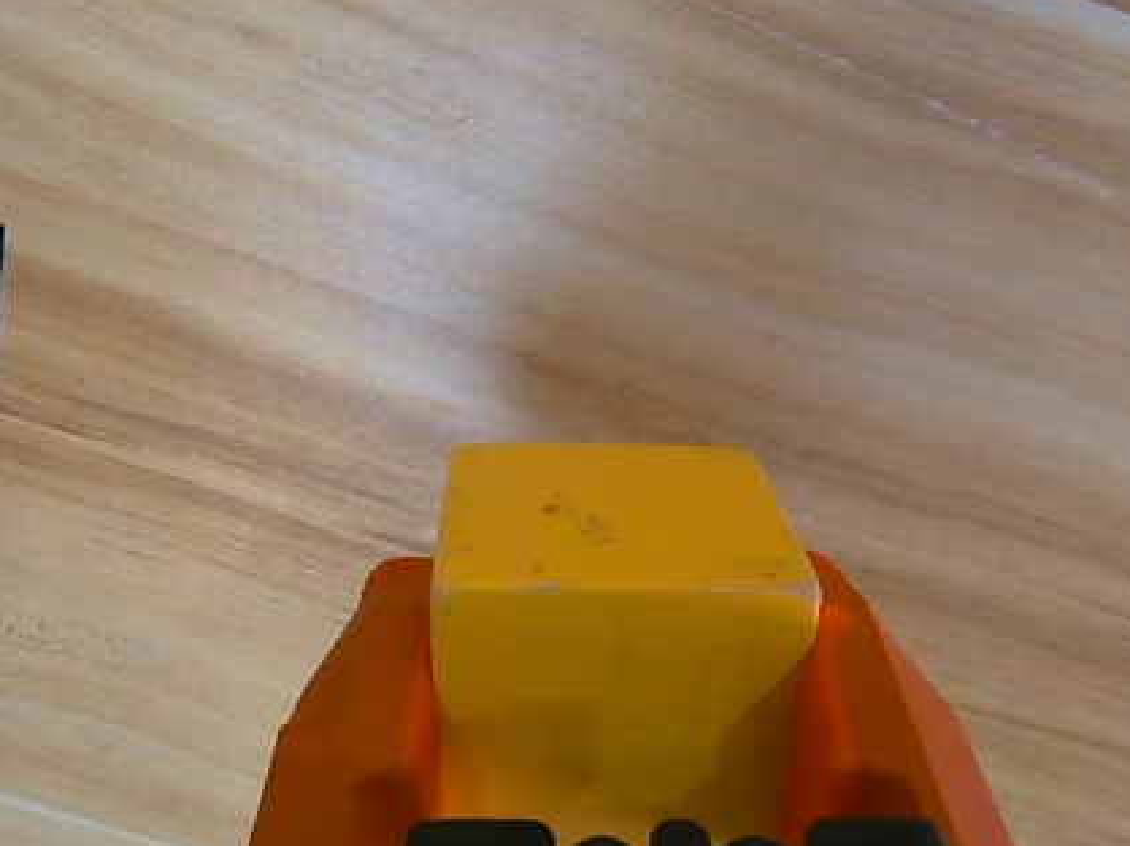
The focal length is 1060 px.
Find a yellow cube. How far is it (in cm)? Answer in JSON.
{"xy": [623, 587], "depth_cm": 11.5}
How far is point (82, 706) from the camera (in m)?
0.225
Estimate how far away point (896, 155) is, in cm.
16.2
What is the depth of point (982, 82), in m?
0.157
